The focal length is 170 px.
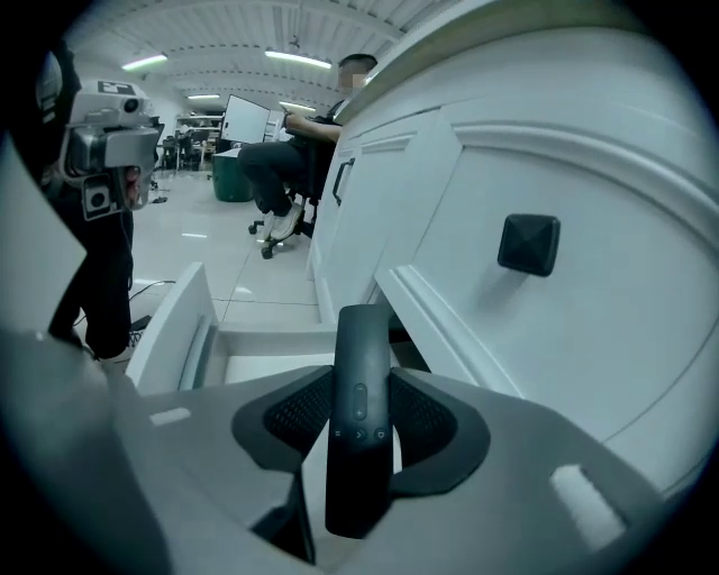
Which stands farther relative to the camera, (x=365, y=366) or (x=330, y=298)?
(x=330, y=298)

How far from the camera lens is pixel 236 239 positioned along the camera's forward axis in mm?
1038

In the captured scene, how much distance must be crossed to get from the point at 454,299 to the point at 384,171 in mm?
209

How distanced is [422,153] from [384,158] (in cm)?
9.9

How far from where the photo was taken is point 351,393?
0.100m

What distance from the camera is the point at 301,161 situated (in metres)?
0.704

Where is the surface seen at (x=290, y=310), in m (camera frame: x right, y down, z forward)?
(-0.305, 0.113, 0.705)

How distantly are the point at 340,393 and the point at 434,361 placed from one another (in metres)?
0.074

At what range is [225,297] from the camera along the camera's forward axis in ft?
2.106

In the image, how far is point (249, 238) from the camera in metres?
1.094

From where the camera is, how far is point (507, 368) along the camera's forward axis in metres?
0.072

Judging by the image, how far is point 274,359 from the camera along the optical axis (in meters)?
0.221

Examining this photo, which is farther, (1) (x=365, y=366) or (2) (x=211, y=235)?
(2) (x=211, y=235)

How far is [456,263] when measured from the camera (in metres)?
0.112

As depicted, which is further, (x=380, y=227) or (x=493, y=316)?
(x=380, y=227)

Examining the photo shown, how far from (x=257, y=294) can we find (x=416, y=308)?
0.776 metres

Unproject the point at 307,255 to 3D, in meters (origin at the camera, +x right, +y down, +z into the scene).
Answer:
(-0.360, -0.199, 1.114)

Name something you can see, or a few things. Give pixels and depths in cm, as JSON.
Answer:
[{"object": "slim black remote", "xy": [361, 416], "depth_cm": 9.5}]
